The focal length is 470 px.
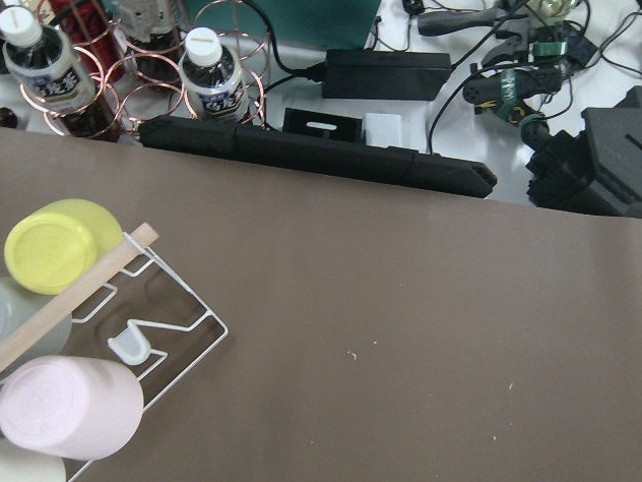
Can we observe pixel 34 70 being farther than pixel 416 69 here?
No

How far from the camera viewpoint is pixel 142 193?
1.632 feet

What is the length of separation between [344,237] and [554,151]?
299 millimetres

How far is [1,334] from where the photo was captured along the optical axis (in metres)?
0.302

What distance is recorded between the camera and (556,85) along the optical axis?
1.975ft

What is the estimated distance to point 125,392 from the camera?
345 millimetres

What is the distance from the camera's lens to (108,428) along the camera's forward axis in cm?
32.0

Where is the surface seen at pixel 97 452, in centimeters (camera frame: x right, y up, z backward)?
(-15.6, -14.6, -32.6)

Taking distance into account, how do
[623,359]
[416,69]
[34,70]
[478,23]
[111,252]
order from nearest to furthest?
[111,252]
[34,70]
[623,359]
[416,69]
[478,23]

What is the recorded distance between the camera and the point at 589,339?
19.98 inches

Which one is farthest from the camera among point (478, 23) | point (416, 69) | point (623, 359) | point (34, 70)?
point (478, 23)

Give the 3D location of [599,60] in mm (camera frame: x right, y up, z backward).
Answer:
(436, 282, -737)

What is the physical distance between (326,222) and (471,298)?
0.577ft

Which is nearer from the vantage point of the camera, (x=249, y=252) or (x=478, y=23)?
(x=249, y=252)

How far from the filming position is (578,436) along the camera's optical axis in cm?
47.8

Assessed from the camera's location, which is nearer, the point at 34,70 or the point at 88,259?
the point at 88,259

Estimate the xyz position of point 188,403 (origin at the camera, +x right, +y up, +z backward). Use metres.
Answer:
(-0.126, -0.154, -0.446)

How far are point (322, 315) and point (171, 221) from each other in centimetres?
18.6

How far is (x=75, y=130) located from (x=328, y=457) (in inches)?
17.62

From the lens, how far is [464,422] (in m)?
0.469

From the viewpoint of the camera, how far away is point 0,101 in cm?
60.7

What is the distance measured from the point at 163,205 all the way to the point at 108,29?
22.6cm

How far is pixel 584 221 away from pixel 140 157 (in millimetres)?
504
